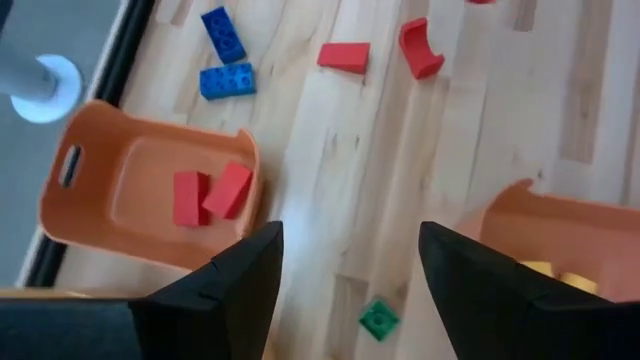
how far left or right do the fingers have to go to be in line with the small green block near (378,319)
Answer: Close to 4.7 cm right.
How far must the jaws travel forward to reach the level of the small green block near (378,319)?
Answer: 17.0 cm in the pointing direction.
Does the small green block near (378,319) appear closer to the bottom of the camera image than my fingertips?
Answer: Yes.
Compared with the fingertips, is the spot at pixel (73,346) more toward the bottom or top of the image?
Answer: The spot at pixel (73,346) is closer to the bottom edge than the fingertips.
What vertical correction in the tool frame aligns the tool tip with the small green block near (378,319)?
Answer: 19.2 cm down relative to the gripper axis.
